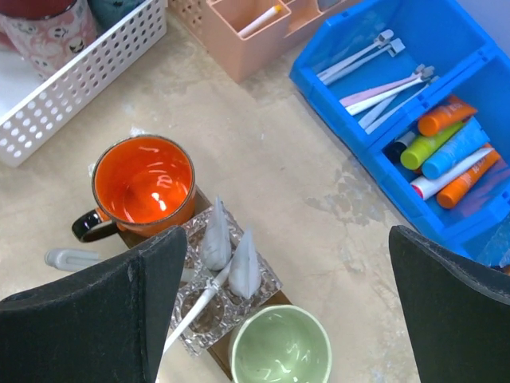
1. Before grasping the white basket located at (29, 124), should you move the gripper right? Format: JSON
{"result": false}
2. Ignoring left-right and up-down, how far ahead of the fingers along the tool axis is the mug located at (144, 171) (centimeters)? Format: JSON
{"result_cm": 17.6}
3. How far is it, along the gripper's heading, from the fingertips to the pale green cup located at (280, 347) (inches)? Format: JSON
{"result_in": 1.0}
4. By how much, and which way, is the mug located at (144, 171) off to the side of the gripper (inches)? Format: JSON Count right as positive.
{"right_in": -6.2}
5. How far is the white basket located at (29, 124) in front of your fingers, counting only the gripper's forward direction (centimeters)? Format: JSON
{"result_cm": 20.6}
